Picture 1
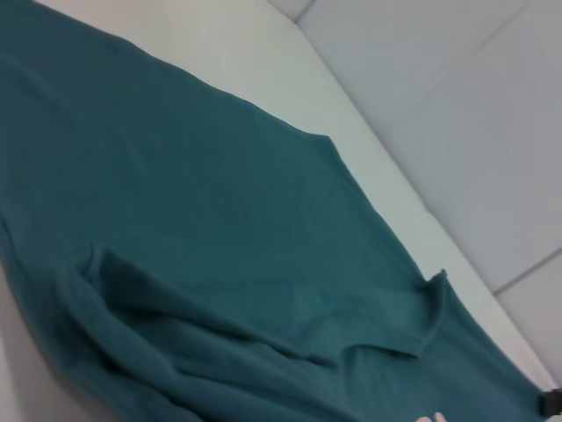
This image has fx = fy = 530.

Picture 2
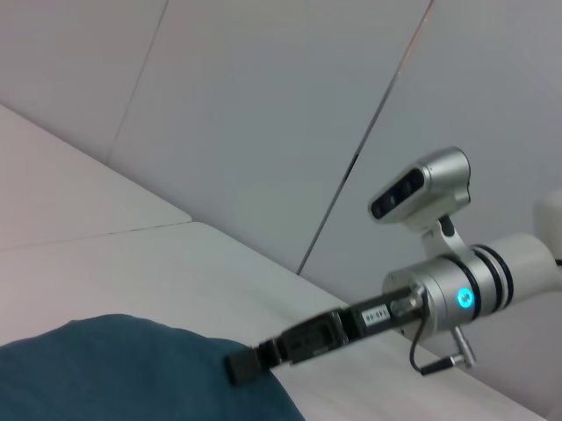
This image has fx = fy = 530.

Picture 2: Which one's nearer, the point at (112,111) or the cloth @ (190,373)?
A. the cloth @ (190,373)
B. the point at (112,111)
A
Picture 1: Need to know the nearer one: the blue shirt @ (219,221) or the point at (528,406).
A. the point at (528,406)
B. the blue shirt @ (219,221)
B
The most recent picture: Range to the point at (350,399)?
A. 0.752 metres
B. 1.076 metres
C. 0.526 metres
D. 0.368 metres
C
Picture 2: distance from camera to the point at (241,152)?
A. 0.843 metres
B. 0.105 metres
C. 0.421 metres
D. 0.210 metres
A
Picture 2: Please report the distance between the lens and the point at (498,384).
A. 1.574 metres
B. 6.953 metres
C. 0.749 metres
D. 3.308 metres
C
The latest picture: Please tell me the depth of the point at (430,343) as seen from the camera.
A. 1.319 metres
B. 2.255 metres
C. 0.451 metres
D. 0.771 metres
D
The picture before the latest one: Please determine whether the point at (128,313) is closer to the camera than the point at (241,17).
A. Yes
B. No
A
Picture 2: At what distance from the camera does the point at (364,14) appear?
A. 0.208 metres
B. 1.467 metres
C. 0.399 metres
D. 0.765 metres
D
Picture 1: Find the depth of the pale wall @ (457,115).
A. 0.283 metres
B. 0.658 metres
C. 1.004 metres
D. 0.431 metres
C
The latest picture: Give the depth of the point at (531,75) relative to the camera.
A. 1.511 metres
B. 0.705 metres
B
